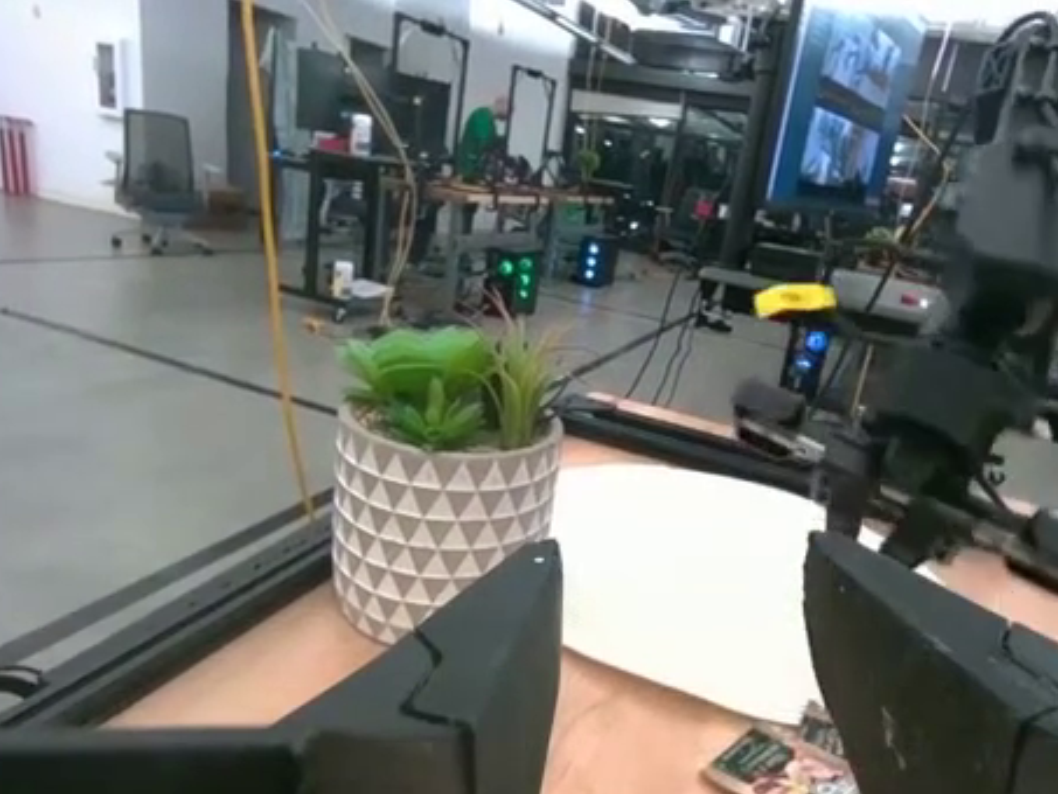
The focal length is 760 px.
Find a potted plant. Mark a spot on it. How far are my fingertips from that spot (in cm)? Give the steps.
Where the fingertips would meet: pixel (676, 557), depth ≈ 11.0 cm
Potted plant: pixel (447, 440), depth ≈ 40.3 cm
Ahead = object depth - fingertip depth = 40.3 - 11.0 = 29.3 cm
Right of the fingertips ≈ -9.5 cm
Down from the fingertips ≈ -1.1 cm
Distance = √(ahead² + right² + down²) = √(29.3² + (-9.5)² + (-1.1)²) = 30.8 cm
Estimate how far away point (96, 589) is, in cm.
178.3
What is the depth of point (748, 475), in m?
0.79
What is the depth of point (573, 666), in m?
0.45
